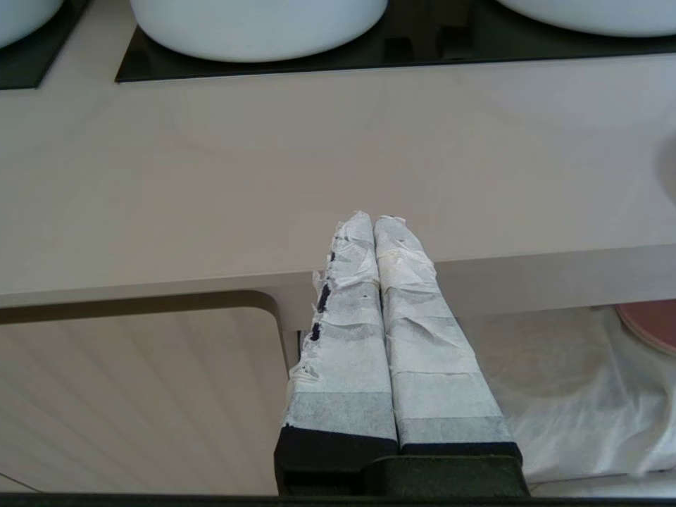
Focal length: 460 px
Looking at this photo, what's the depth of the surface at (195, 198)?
15.0 inches.
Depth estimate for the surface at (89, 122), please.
17.6 inches.
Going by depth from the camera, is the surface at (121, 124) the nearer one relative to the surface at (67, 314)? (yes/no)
No.
